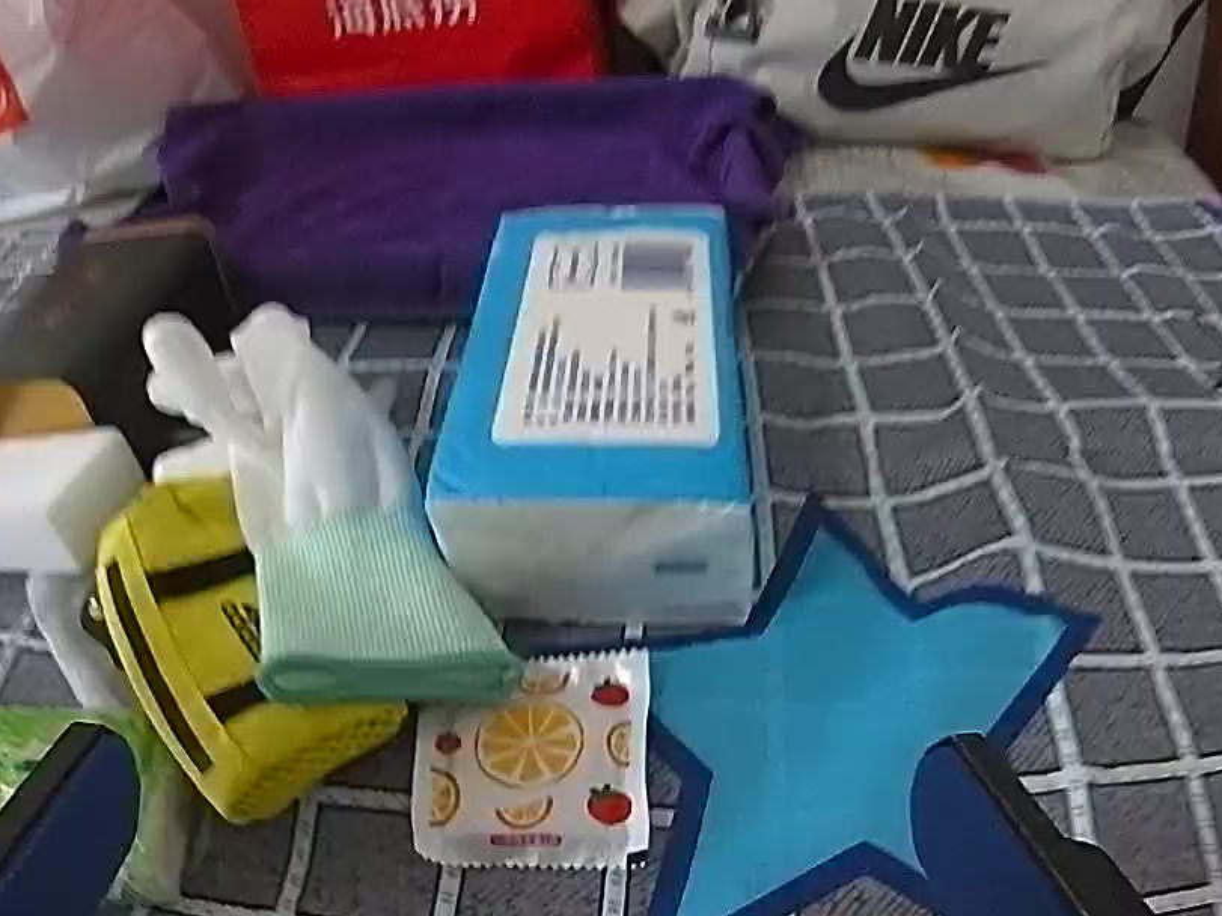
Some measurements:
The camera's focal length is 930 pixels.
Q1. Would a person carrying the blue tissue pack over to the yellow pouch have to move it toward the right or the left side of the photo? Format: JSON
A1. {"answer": "left"}

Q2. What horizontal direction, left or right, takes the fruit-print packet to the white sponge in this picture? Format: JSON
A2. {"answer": "left"}

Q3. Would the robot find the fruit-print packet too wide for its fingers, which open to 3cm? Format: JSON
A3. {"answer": true}

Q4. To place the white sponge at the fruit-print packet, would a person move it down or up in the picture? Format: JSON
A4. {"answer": "down"}

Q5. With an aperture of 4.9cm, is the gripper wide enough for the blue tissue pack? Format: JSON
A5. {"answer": false}

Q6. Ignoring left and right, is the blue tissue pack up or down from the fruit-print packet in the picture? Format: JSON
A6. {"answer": "up"}

